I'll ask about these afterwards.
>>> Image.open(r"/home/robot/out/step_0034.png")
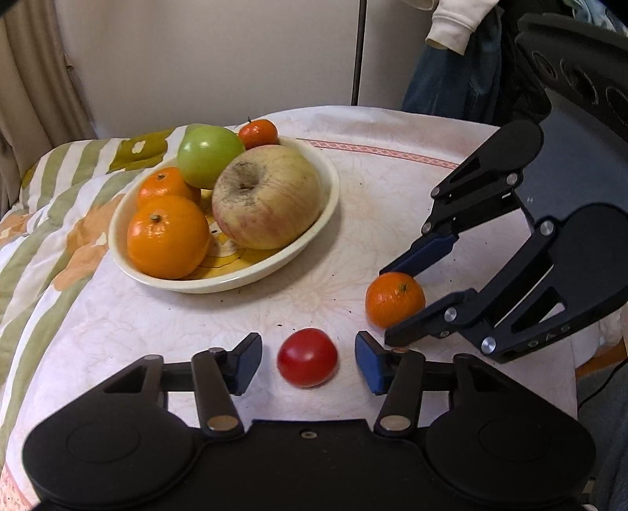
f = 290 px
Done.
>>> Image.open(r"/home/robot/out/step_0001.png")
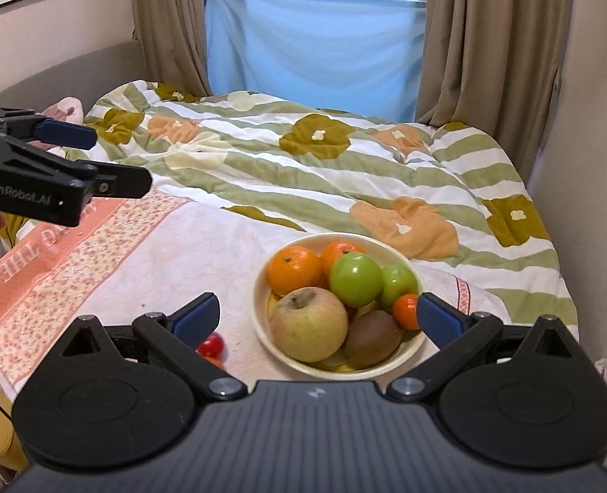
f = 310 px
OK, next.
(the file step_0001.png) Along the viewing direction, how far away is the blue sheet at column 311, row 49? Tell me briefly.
Estimated at 132 cm.
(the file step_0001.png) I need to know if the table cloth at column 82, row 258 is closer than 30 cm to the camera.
No
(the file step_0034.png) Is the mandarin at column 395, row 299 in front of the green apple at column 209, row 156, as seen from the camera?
Yes
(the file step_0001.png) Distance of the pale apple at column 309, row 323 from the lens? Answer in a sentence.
It's roughly 26 cm from the lens.
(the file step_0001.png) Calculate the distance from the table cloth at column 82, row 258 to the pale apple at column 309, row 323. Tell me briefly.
Just about 38 cm.
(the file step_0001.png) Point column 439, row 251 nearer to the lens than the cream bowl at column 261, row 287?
No
